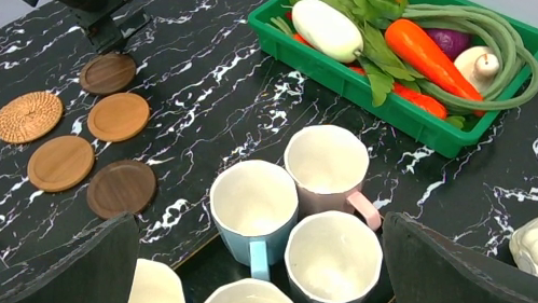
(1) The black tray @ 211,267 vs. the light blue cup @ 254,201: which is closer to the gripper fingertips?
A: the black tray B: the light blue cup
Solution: B
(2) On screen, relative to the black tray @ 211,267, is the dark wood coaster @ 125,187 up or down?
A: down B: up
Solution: B
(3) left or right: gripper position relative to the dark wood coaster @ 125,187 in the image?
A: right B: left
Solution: A
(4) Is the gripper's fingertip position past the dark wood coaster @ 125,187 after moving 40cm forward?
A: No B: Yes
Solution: B
